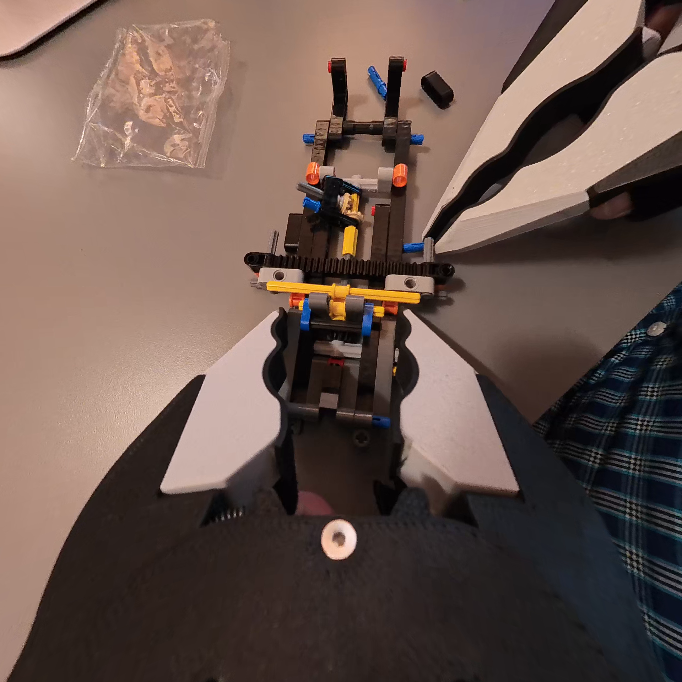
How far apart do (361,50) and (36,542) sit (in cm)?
33.7

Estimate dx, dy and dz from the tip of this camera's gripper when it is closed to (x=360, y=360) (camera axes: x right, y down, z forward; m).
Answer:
(0.009, 0.025, -0.012)

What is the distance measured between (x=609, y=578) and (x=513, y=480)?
0.061 ft

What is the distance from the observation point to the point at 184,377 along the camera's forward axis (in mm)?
151

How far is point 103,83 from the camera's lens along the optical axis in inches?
7.54

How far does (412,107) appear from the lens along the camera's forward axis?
18.3 centimetres

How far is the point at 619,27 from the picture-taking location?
95mm

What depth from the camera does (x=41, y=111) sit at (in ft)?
0.620

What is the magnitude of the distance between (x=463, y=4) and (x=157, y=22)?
216 millimetres

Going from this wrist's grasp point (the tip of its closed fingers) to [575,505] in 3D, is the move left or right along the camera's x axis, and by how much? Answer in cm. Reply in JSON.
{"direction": "right", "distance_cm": 4.7}

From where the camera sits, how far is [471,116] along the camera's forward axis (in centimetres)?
18.0

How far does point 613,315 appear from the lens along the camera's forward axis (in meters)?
0.152

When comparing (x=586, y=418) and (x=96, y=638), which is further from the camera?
(x=586, y=418)

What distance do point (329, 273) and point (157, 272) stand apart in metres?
0.101

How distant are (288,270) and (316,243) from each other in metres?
0.024

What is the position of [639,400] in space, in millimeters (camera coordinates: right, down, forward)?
(153, 31, 147)

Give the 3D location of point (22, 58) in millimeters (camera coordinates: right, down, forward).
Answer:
(-221, -196, 199)

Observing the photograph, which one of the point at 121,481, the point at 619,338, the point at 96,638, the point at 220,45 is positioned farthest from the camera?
the point at 220,45

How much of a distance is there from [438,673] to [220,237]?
0.186m

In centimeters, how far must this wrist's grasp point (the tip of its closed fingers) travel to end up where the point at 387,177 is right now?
7.6

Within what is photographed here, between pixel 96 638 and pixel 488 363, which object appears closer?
pixel 96 638

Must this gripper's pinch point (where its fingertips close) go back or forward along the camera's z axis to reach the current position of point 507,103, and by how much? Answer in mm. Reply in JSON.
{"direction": "back", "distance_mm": 32}

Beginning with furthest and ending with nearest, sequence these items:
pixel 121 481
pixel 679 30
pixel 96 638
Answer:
pixel 679 30 > pixel 121 481 > pixel 96 638

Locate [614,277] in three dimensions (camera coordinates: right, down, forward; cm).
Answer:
(14.9, -3.5, 15.6)

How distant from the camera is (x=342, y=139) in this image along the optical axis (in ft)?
0.587

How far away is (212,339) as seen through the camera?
6.11 inches

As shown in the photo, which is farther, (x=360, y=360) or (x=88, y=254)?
(x=88, y=254)
